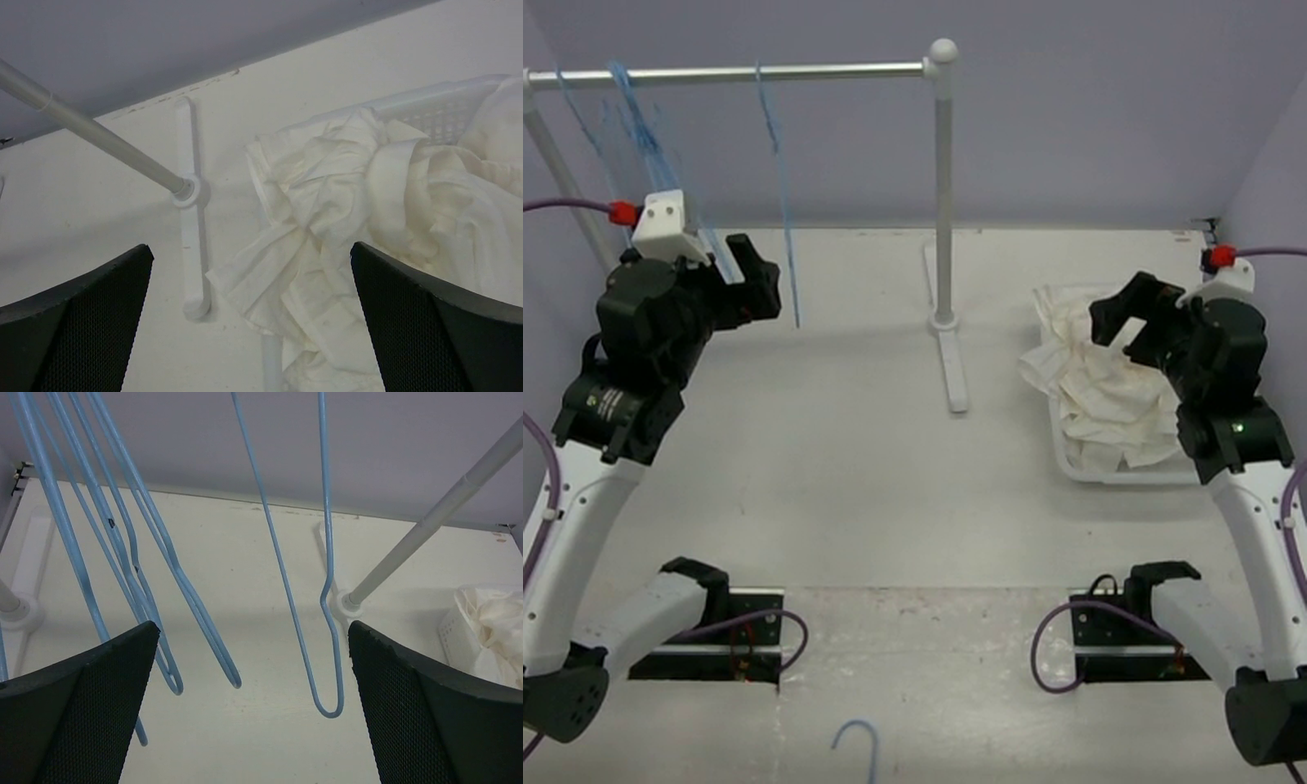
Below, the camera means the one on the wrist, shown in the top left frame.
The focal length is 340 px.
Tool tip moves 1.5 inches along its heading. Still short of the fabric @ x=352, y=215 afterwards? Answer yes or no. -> yes
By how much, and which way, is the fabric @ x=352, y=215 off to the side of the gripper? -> 0.079 meters right
